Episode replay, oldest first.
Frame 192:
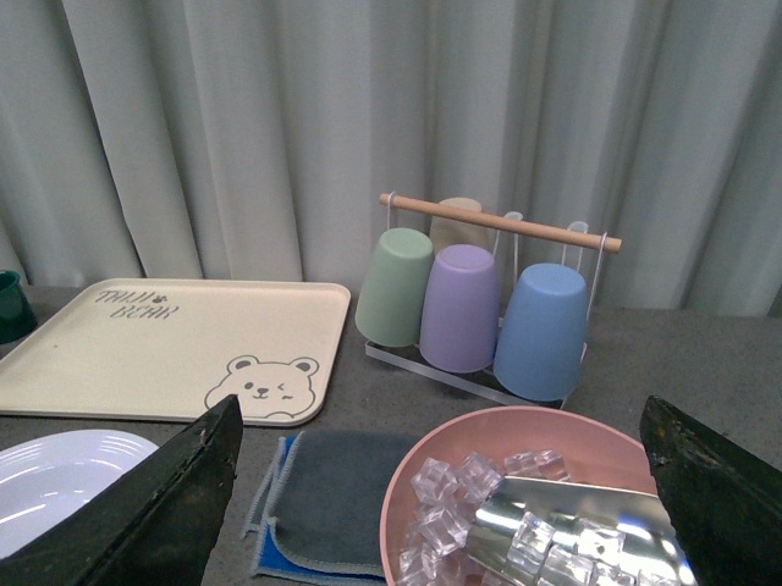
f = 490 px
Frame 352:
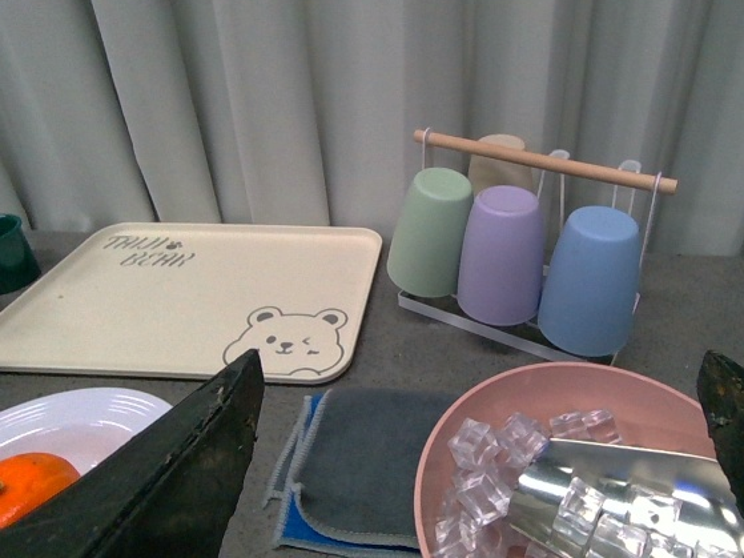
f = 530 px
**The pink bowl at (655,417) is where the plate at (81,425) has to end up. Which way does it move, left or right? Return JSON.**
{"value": "right"}

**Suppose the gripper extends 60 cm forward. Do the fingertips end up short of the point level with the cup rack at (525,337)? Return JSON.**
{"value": false}

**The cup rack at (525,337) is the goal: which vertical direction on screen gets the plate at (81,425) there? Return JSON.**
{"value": "up"}

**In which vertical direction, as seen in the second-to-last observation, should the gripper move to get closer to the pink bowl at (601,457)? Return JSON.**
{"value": "down"}

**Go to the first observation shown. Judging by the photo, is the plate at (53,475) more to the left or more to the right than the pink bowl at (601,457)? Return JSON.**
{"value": "left"}

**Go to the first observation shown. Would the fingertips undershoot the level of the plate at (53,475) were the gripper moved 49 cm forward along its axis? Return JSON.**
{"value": false}

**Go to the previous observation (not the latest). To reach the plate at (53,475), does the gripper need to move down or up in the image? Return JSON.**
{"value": "down"}

